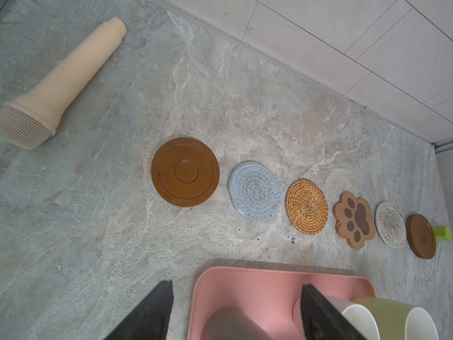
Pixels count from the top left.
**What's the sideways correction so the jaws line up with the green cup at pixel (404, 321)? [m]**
About 0.235 m to the right, I think.

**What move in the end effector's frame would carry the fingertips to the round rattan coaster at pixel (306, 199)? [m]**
Measured from the fingertips in the gripper frame, the round rattan coaster at pixel (306, 199) lies 0.138 m to the right, 0.125 m down and 0.269 m forward.

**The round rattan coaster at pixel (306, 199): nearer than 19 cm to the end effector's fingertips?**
No.

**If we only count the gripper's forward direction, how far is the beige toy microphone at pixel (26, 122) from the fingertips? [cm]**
That'd be 16.2 cm.

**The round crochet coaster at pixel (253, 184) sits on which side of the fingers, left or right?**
Hmm, right.

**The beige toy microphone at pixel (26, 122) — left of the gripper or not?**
Yes.

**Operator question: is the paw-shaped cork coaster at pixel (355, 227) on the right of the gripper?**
Yes.

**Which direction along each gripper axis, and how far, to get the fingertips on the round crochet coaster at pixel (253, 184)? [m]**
In the end effector's own frame, reaching the round crochet coaster at pixel (253, 184) takes a move of 0.026 m to the right, 0.082 m down and 0.247 m forward.

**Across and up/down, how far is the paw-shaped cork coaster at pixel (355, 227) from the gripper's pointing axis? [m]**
Move 0.257 m to the right and 0.193 m down.

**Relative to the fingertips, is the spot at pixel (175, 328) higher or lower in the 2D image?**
In the 2D image, the spot at pixel (175, 328) appears lower than the fingertips.

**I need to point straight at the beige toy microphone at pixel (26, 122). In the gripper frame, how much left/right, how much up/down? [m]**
The sideways and vertical offset from the gripper's axis to the beige toy microphone at pixel (26, 122) is 0.245 m to the left and 0.044 m up.

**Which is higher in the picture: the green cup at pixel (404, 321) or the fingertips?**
The fingertips are higher in the picture.

